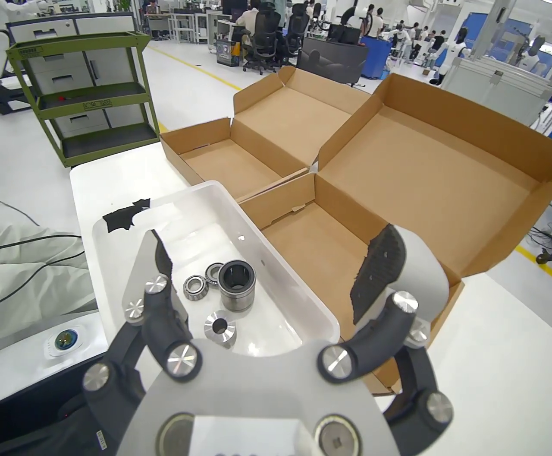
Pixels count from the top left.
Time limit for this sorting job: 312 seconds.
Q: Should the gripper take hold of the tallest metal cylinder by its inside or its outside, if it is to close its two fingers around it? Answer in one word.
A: Outside
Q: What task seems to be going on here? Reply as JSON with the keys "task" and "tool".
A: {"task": "picking up or sorting metal parts on a table", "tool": "two-fingered gripper"}
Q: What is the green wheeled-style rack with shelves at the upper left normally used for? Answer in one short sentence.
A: It is normally used for holding and carrying tools or parts.
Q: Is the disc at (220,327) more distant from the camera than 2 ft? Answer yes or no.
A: no
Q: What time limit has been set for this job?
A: 312 seconds
